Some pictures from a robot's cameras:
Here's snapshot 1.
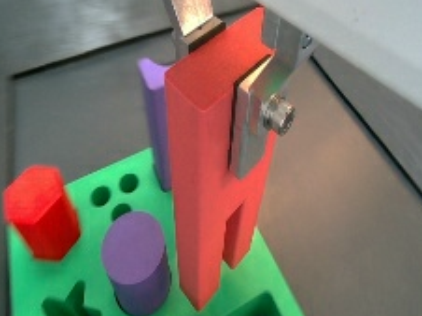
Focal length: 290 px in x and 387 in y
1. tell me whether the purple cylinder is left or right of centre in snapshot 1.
left
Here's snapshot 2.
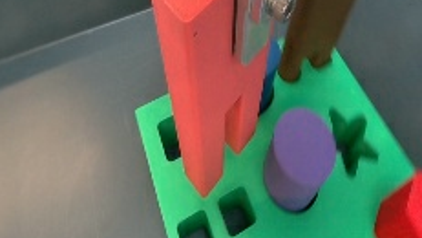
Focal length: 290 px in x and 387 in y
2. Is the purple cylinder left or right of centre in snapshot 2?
right
